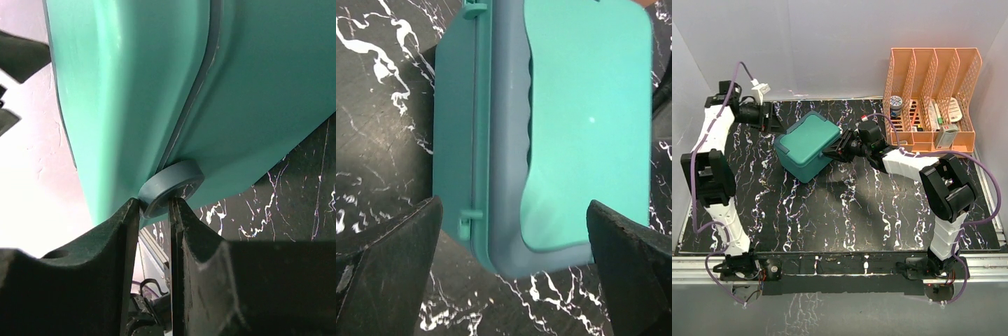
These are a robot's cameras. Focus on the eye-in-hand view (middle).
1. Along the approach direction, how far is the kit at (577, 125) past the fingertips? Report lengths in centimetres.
6.4
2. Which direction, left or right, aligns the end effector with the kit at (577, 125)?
right
